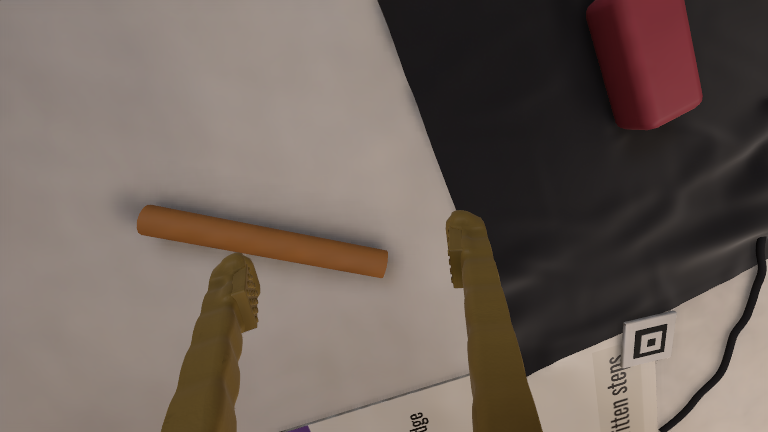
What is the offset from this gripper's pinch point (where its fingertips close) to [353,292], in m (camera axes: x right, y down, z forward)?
(-0.016, 0.062, 0.180)

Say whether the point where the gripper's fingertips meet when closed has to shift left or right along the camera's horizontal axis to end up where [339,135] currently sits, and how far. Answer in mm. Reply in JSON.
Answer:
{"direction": "left", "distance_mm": 25}

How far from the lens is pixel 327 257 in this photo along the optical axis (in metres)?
0.309

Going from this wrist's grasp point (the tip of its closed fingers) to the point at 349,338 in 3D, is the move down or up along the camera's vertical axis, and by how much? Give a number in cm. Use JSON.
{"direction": "down", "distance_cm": 11.6}

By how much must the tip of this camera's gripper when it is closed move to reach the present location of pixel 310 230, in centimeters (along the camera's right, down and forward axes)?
(-5.7, -0.5, 15.7)

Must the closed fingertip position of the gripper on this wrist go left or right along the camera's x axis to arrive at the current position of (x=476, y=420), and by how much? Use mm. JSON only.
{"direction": "right", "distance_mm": 34}

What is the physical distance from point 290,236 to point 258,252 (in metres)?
0.032

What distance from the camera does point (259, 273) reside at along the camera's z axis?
33.6 centimetres

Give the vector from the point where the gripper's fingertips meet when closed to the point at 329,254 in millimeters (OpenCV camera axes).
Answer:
(-35, 17, 137)

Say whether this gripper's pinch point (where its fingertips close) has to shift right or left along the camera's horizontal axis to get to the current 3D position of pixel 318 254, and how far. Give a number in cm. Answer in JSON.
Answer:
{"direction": "left", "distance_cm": 4.4}

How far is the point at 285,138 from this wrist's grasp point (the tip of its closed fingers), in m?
0.174

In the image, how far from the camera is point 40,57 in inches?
10.49

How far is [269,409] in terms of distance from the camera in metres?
0.384

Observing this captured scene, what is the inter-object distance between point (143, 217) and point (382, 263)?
0.694 ft

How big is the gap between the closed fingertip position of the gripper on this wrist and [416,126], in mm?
178

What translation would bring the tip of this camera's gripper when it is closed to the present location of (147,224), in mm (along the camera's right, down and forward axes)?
(-186, -12, 113)

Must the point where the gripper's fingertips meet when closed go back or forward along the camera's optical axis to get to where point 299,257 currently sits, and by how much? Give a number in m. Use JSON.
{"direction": "forward", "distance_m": 0.134}

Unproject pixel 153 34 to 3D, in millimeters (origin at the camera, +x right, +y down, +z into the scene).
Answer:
(-187, -147, 269)

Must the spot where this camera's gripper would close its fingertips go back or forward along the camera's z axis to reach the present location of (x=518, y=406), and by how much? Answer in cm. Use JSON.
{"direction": "back", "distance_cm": 10.8}

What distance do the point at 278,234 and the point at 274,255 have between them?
0.064 ft
